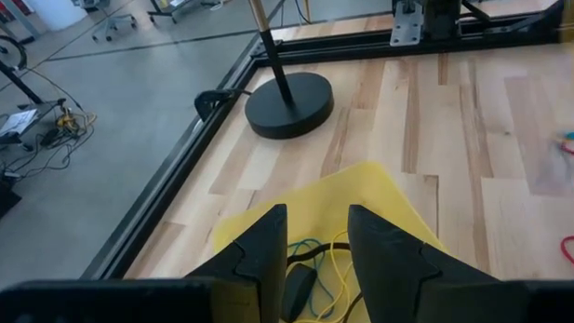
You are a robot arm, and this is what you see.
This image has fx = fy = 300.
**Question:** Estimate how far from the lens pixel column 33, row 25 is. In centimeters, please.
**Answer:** 474.8 centimeters

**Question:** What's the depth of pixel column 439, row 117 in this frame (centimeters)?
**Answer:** 41.9 centimeters

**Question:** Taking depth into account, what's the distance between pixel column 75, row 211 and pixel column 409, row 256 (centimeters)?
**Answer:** 226.8 centimeters

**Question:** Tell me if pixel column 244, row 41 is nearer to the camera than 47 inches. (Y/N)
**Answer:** N

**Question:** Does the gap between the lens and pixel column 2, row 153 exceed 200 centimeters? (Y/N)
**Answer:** Y

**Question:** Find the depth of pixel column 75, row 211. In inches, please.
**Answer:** 73.7 inches

